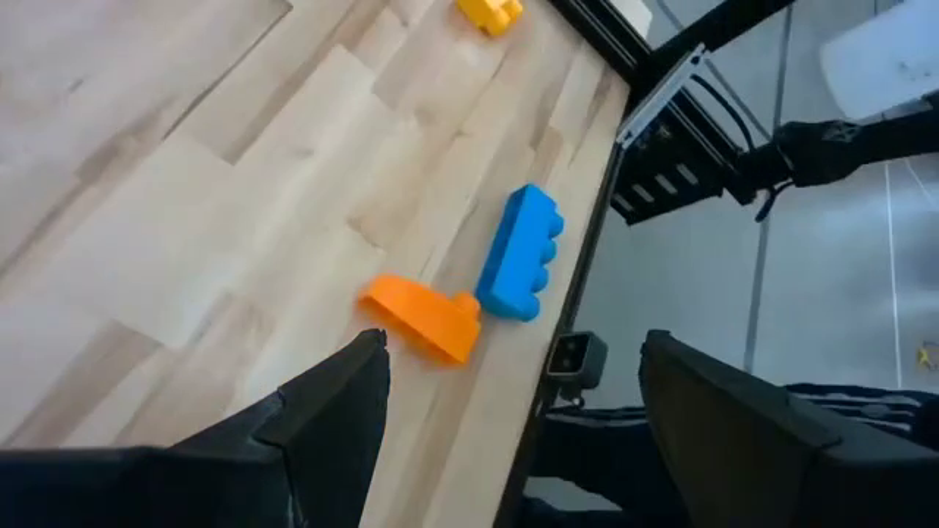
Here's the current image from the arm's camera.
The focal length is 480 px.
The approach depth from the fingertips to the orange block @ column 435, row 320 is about 24 centimeters.
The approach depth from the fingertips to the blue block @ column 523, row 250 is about 32 centimeters.
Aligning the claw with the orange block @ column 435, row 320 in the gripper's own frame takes 4 centimeters to the left and 11 centimeters down.
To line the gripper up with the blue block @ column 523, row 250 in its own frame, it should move 3 centimeters to the right and 8 centimeters down.
